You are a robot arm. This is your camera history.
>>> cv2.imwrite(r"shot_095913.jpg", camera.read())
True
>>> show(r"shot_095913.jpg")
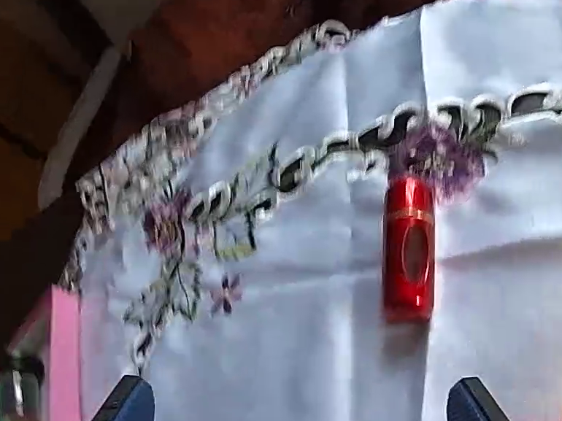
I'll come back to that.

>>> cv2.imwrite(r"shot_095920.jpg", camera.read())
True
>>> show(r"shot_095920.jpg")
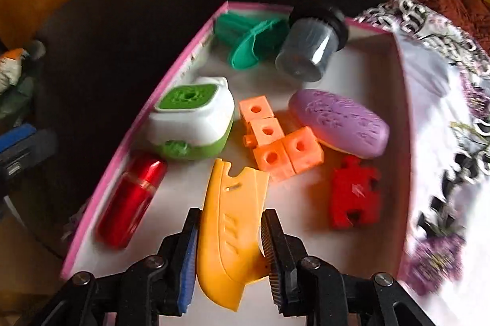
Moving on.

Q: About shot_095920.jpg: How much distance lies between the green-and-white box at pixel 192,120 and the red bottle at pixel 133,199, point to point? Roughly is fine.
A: roughly 7 cm
